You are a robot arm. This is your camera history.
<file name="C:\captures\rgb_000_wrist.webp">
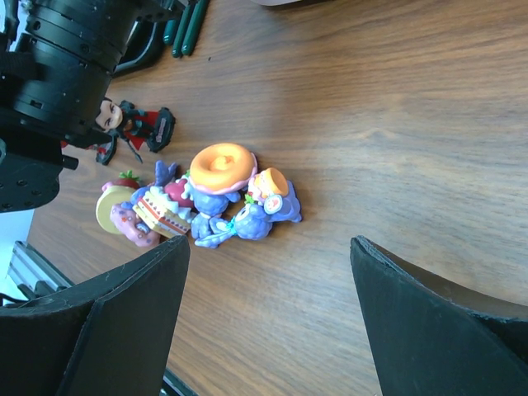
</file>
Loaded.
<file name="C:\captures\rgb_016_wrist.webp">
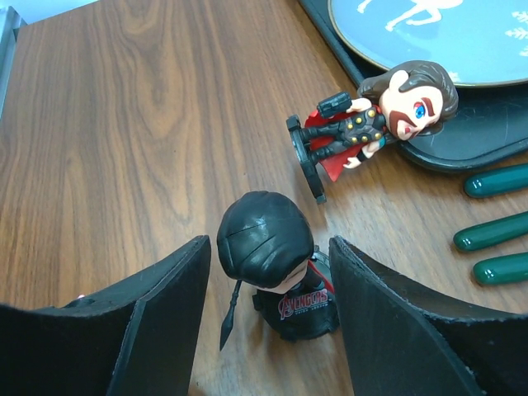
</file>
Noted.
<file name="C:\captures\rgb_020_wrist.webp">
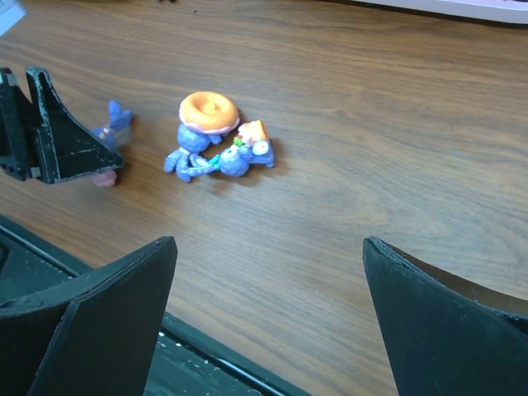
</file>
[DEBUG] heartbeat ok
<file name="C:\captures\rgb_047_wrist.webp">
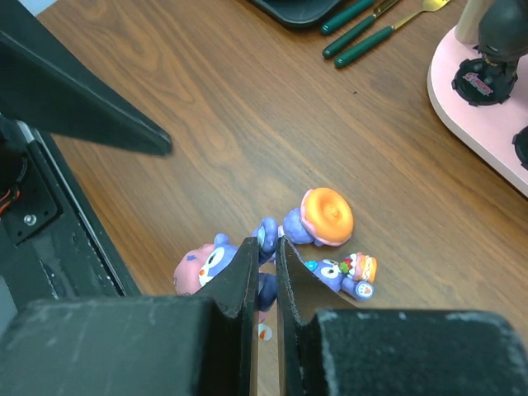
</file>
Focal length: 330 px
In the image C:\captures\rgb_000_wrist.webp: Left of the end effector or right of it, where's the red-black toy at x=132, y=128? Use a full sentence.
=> The side of the gripper that the red-black toy at x=132, y=128 is on is the left.
